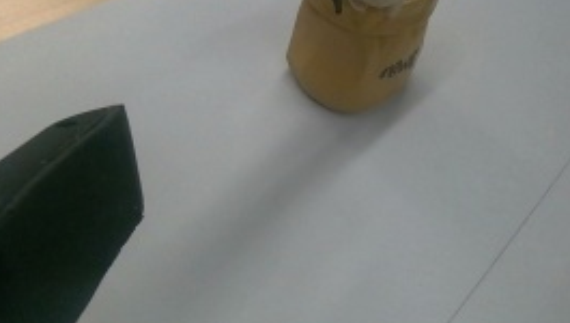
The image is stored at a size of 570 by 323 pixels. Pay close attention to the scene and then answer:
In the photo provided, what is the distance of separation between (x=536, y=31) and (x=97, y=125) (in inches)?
14.90

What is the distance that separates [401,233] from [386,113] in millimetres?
86

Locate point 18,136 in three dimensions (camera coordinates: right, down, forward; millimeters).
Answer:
(-139, -13, 264)

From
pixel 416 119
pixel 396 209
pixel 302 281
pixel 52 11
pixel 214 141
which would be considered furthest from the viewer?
pixel 52 11

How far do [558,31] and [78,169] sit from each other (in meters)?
0.399

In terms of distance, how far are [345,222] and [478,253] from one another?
0.239 ft

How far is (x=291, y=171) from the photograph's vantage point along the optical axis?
26.1cm

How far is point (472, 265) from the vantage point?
0.763ft

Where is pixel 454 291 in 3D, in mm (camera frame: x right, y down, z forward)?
(85, 65, 224)

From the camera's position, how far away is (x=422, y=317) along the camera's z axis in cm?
21.5

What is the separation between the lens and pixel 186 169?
0.848 ft

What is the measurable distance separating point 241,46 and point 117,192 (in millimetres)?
252

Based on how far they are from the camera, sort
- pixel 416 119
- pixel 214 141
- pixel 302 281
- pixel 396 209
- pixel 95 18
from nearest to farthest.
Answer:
pixel 302 281 → pixel 396 209 → pixel 214 141 → pixel 416 119 → pixel 95 18

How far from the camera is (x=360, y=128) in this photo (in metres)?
0.284

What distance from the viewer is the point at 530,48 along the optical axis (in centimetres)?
34.5

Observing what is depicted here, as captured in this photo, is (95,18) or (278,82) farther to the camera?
(95,18)

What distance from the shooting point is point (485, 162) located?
27.4 centimetres

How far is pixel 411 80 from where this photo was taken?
31.3 cm

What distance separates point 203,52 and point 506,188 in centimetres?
20.9

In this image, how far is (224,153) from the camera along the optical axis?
266 millimetres

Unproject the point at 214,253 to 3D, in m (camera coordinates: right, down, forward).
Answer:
(-0.033, 0.044, 0.230)

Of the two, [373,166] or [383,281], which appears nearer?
[383,281]

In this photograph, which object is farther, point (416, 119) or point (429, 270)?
point (416, 119)
